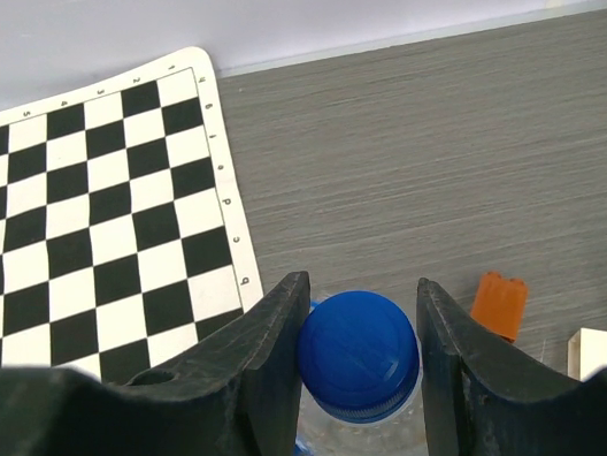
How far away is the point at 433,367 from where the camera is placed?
0.327 ft

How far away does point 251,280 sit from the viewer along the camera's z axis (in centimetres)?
39.1

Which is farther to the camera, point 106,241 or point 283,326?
point 106,241

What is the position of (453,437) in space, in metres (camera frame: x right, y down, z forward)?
(0.024, 0.034, 0.077)

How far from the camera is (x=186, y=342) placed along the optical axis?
0.379m

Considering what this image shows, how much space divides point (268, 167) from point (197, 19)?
16.2cm

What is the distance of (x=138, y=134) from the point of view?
1.591 feet

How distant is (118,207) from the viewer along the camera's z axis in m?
0.448

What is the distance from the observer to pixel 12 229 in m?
0.460

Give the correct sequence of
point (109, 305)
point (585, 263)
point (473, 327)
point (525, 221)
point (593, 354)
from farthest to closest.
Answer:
point (109, 305), point (525, 221), point (585, 263), point (593, 354), point (473, 327)

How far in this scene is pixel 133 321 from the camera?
39.6 centimetres

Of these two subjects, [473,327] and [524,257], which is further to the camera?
[524,257]

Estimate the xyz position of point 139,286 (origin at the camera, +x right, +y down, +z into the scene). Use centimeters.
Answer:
(-12.6, 4.6, 40.9)

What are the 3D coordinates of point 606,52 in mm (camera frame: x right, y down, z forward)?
(280, -163, 426)

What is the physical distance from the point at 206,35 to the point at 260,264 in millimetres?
241

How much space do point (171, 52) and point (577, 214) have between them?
1.325ft

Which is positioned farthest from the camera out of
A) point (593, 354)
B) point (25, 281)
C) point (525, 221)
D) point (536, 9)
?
point (536, 9)

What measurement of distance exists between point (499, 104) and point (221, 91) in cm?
26.0

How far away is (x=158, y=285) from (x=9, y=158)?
0.215m

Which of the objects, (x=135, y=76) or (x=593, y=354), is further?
(x=135, y=76)

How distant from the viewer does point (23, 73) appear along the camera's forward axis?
0.521 m

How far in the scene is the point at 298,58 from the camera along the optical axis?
49.6cm

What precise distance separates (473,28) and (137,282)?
0.390 meters
